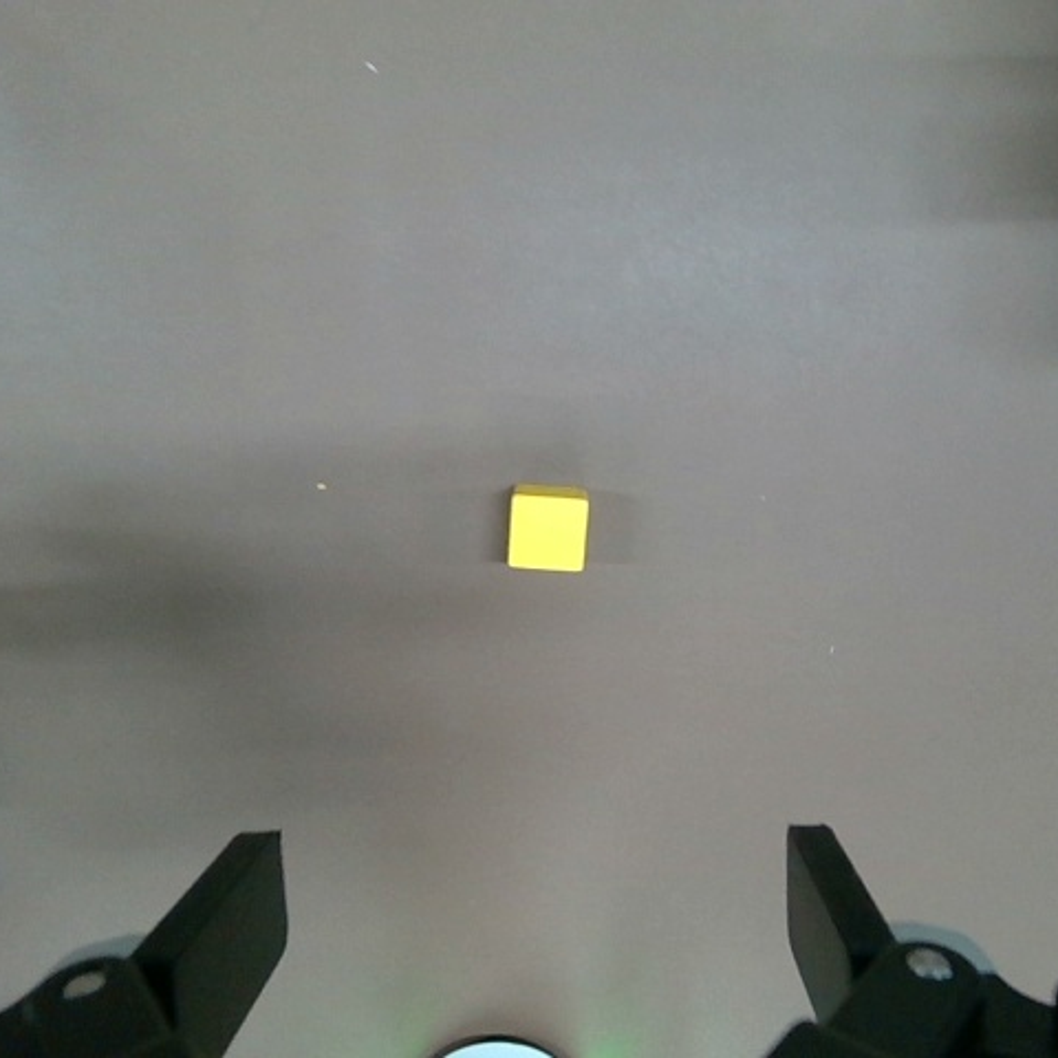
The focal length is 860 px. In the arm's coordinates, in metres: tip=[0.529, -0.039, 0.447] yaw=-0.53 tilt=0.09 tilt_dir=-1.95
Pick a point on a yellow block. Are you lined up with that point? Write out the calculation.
Yellow block: pixel (547, 512)
Where the gripper would land: (562, 499)
Offset right in the picture ≈ -0.009 m
Offset up in the picture ≈ -0.008 m
Picture right, in the arm's axes = (cos(yaw), sin(yaw)) = (cos(-0.53), sin(-0.53)) = (0.863, -0.506)
Picture up, in the arm's axes = (-sin(yaw), cos(yaw)) = (0.506, 0.863)
Move = offset right × picture right + offset up × picture up = -0.009 × (0.863, -0.506) + (-0.008) × (0.506, 0.863) = (-0.012, -0.002) m
Goal = tip + move = (0.529, -0.039) + (-0.012, -0.002) = (0.517, -0.041) m
Length of the move = √((-0.012)² + (-0.002)²) = 0.012 m
Lined up (within 0.02 m)? 0.012 < 0.02, so yes
